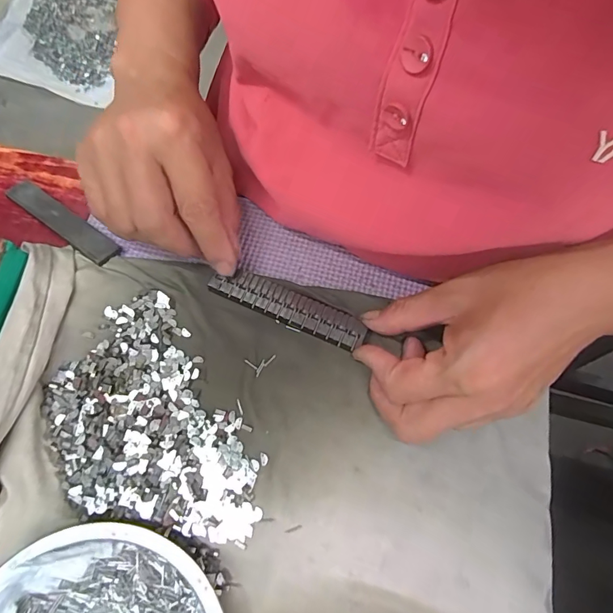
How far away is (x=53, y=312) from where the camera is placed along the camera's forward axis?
9.09 inches

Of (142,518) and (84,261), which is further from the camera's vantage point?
(84,261)

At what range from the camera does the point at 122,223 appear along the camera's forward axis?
8.78 inches

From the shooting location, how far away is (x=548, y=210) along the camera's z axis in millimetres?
173

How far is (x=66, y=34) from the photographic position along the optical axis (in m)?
1.344

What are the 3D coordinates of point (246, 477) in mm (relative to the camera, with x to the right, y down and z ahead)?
(-32, 91, 222)

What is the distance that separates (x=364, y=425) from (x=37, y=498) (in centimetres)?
17.2

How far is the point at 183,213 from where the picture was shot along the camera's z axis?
21.7cm

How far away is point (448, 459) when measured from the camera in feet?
0.768

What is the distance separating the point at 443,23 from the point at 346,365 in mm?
170

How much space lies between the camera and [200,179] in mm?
214

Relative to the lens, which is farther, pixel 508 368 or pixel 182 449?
pixel 182 449

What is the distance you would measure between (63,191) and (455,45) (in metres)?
0.267

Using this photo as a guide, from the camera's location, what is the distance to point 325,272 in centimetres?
27.4

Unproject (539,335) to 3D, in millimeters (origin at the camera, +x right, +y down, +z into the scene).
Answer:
(103, 13, 191)

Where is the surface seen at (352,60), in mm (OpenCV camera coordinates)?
(19, -103, 176)

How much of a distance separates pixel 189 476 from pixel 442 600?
0.141 m

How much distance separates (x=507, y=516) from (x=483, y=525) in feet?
0.051

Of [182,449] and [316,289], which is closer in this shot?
[182,449]

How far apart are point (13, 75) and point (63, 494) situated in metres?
1.555

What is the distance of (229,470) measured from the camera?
223mm

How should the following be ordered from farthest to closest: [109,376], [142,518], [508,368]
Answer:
[109,376]
[142,518]
[508,368]

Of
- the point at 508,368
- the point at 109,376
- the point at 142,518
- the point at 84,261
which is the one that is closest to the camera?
the point at 508,368
